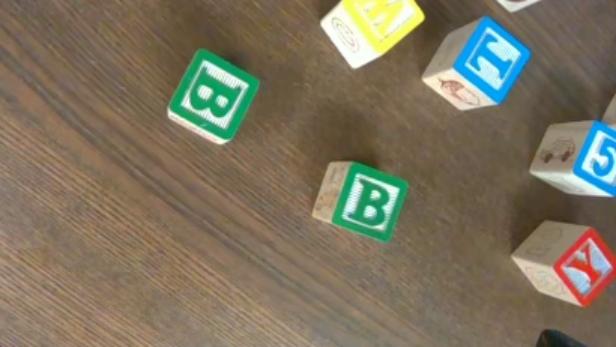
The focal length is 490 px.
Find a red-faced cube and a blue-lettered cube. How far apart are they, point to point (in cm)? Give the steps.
Red-faced cube: pixel (564, 257), depth ≈ 24.1 cm
Blue-lettered cube: pixel (480, 60), depth ≈ 22.5 cm
Gap in the image plane ≈ 10.6 cm
Depth gap = 24.1 - 22.5 = 1.6 cm
Distance = √(gap in the image plane² + depth gap²) = √(10.6² + 1.6²) = 10.7 cm
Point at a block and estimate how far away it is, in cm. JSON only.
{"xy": [376, 15], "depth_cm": 21.6}
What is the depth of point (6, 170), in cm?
22.1
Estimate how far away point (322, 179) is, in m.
0.25
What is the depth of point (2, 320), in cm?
22.4
